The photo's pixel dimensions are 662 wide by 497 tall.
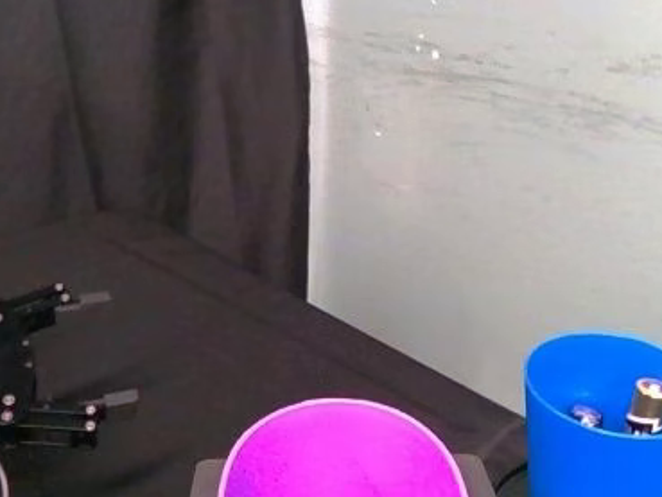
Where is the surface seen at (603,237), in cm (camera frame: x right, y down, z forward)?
(28.5, -1.1, 76.0)

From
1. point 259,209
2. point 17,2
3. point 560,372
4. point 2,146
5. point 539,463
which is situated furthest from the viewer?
point 259,209

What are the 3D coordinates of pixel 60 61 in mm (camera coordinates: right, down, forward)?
(-307, -212, 783)

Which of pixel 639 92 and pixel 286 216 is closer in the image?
pixel 639 92

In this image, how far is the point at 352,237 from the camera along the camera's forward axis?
1038mm

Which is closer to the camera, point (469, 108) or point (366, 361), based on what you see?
point (366, 361)

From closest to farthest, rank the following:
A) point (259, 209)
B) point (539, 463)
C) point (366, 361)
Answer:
point (539, 463) < point (366, 361) < point (259, 209)

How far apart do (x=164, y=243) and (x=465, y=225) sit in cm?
36.7

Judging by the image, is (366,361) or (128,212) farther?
(128,212)

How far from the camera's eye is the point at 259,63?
0.91m

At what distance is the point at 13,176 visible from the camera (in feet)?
2.62

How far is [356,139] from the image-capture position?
3.190ft

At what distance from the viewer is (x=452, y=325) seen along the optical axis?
0.95m

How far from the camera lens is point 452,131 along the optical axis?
0.85 meters

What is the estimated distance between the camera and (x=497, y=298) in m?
0.88

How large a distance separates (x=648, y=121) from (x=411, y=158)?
299mm

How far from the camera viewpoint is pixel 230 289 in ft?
2.29

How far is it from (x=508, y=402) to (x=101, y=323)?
0.54 metres

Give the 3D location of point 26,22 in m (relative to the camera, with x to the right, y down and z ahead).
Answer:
(-0.330, -0.245, 0.744)

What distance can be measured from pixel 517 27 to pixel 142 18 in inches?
16.67

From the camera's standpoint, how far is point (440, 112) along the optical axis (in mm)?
858

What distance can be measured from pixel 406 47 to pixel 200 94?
0.875 feet

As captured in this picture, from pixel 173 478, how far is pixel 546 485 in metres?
0.28
